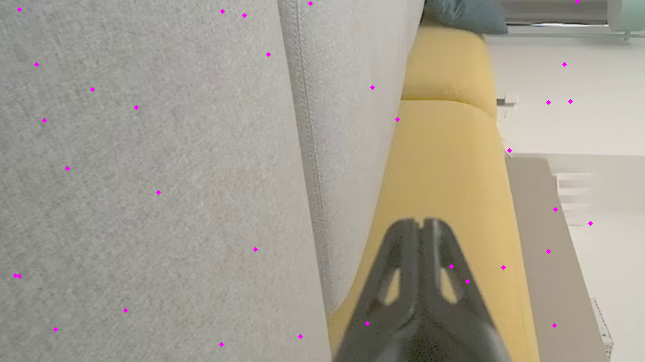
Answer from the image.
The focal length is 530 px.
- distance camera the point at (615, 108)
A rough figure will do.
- 232 centimetres
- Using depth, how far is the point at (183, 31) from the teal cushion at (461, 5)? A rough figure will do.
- 240 centimetres
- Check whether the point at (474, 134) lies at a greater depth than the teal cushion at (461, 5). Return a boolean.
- False
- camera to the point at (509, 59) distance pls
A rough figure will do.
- 299 centimetres
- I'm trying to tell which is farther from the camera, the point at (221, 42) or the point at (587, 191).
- The point at (587, 191)
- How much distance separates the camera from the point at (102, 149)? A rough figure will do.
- 20 centimetres
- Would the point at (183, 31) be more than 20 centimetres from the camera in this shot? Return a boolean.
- True
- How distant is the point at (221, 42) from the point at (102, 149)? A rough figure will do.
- 11 centimetres
